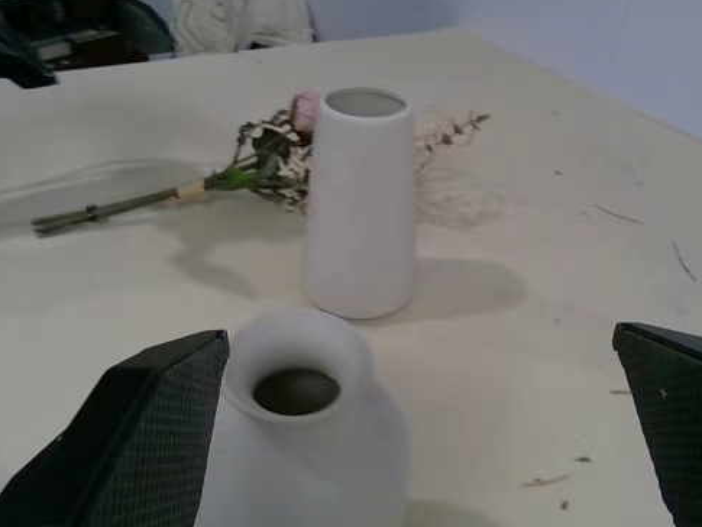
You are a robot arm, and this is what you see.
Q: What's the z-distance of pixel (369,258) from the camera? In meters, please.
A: About 0.36 m.
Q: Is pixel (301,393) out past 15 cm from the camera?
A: Yes.
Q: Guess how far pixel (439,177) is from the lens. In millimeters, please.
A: About 552 mm.
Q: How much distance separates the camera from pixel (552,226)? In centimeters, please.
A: About 49 cm.
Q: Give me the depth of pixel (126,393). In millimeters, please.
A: About 72 mm.
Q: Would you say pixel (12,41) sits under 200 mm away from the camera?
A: No.
